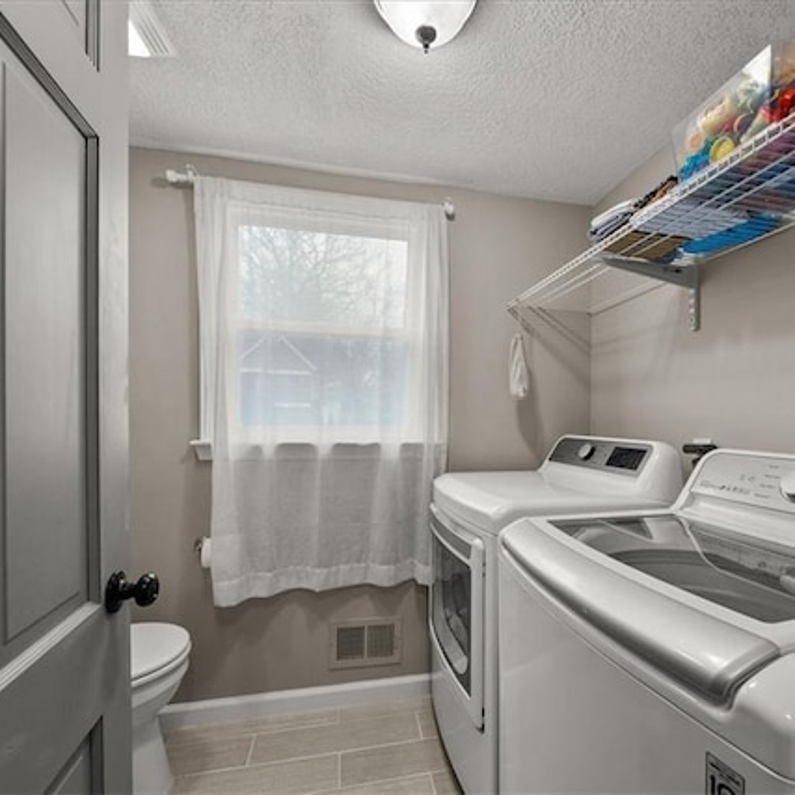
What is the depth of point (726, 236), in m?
1.432
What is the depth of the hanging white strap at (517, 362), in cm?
214.6
